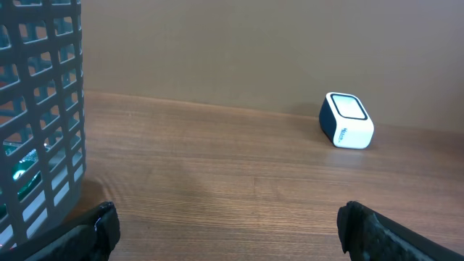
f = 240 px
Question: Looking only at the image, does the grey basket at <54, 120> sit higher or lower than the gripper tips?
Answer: Higher

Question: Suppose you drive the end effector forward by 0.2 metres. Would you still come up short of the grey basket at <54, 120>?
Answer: No

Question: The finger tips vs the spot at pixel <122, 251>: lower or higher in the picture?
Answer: Higher

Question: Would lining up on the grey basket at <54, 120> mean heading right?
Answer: No

